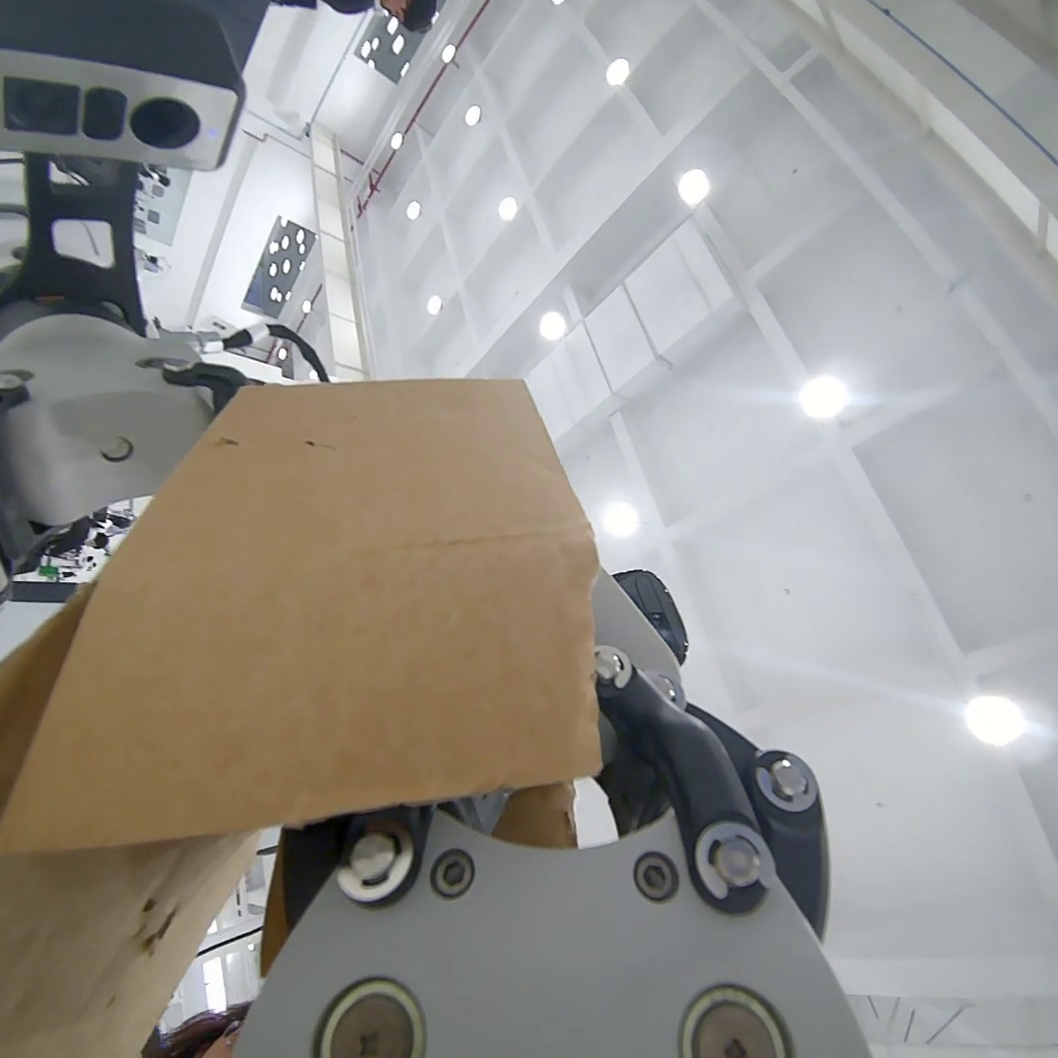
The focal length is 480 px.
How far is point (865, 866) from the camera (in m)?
3.43
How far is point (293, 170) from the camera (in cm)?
685.9
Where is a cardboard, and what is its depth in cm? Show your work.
Position in the image: (361, 578)
Edge pixels: (79, 628), (596, 570)
Span in pixels = √((596 - 79)² + (628 - 570)²) = 520 px
Physical span ≈ 6.8 cm
Distance = focal length × physical span / span in pixels = 480 × 6.8 / 520 = 6.3 cm
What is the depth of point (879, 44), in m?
3.06
